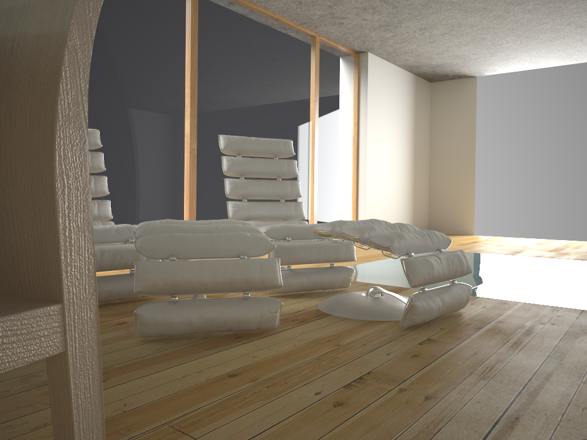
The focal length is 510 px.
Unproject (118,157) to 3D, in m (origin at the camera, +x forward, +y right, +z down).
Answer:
(3.83, -1.32, -0.35)

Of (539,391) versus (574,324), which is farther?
(574,324)

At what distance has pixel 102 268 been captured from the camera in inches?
96.4

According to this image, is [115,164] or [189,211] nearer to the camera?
[115,164]

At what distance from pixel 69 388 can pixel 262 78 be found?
4.85 meters

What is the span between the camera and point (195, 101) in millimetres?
4400

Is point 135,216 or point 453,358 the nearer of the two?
point 453,358

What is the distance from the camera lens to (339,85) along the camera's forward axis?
6.32 m

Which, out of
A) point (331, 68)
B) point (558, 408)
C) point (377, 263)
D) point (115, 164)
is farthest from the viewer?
point (331, 68)

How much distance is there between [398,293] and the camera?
295 centimetres

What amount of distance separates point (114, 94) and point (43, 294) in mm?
3569

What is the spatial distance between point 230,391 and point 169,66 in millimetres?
3349

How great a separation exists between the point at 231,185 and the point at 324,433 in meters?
2.29

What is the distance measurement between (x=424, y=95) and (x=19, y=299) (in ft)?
26.6

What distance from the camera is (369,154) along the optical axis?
6.66m

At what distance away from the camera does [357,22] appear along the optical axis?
5487 mm

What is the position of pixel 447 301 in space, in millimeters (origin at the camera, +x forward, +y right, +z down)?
(2260, 684, 431)

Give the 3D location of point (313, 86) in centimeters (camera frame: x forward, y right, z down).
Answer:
(586, 23, -137)

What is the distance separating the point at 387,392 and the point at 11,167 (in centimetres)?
121

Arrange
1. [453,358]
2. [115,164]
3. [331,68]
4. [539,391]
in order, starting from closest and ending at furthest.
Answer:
[539,391], [453,358], [115,164], [331,68]

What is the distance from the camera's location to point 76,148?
0.52 m

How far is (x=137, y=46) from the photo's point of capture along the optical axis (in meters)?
3.95

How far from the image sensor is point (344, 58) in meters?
6.40
